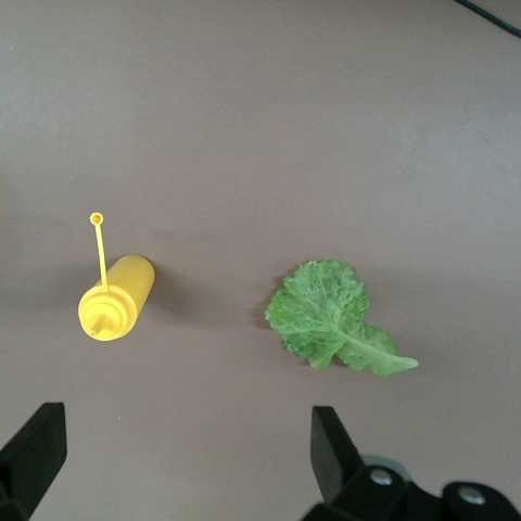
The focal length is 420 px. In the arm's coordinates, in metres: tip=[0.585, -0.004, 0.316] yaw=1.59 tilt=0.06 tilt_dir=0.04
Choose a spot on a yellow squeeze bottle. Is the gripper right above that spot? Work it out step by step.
Yellow squeeze bottle: pixel (112, 304)
Spot straight below the gripper: (207, 267)
Offset right in the picture: about -0.071 m
Offset up in the picture: about -0.001 m
Picture right, in the arm's axes = (cos(yaw), sin(yaw)) = (cos(1.59), sin(1.59)) = (-0.019, 1.000)
Picture up, in the arm's axes = (-sin(yaw), cos(yaw)) = (-1.000, -0.019)
Move = offset right * picture right + offset up * picture up = -0.071 * (-0.019, 1.000) + (-0.001) * (-1.000, -0.019) = (0.002, -0.071) m
New position = tip + move = (0.585, -0.004) + (0.002, -0.071) = (0.587, -0.075) m
Length of the move = sqrt(0.002^2 + (-0.071)^2) = 0.071 m
Lined up (within 0.02 m)? 0.071 >= 0.02, so no
